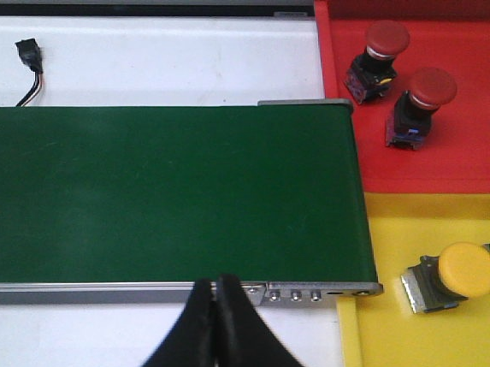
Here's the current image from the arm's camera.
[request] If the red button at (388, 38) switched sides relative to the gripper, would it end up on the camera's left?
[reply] Yes.
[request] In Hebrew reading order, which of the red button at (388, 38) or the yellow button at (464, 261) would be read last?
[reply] The red button.
